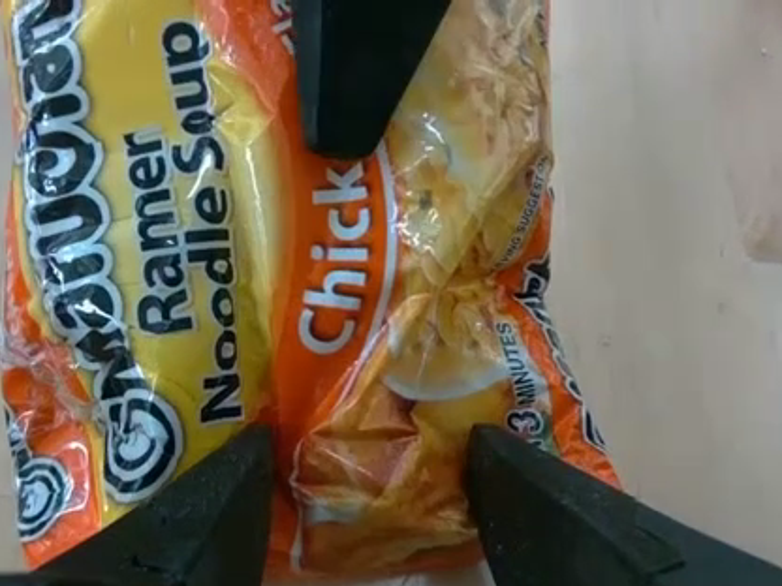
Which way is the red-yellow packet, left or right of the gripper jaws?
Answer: left
